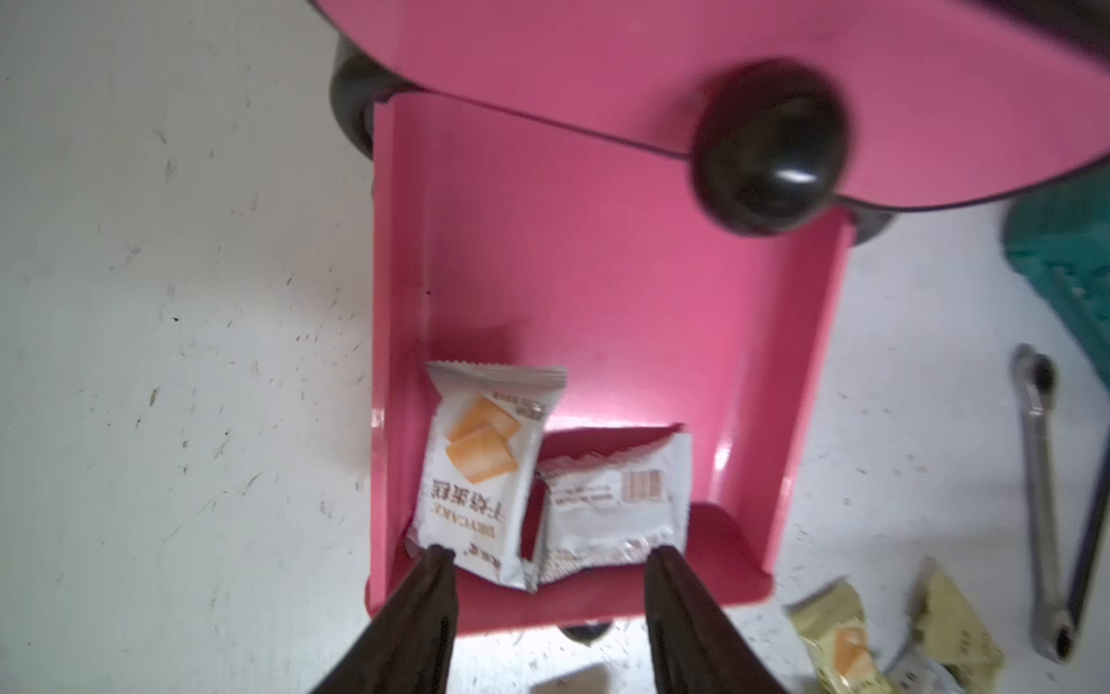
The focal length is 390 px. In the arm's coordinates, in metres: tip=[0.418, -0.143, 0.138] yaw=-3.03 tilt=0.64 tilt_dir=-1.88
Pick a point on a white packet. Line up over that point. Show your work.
White packet: at (495, 408)
Where the gripper would land: (514, 506)
Error right in the picture ~ -0.008 m
Error up in the picture ~ 0.034 m
Picture right, in the arm's axes = (cos(yaw), sin(yaw)) = (cos(-3.03), sin(-3.03)) = (-0.994, -0.111)
Picture up, in the arm's axes = (-sin(yaw), cos(yaw)) = (0.111, -0.994)
Move = error right * picture right + error up * picture up = -0.008 * (-0.994, -0.111) + 0.034 * (0.111, -0.994) = (0.012, -0.033) m
Target = tip + move = (0.418, -0.143) + (0.012, -0.033) = (0.430, -0.176) m
Distance to move = sqrt(0.012**2 + (-0.033)**2) = 0.035 m
Lined up before the move (within 0.02 m)? 0.035 >= 0.02, so no
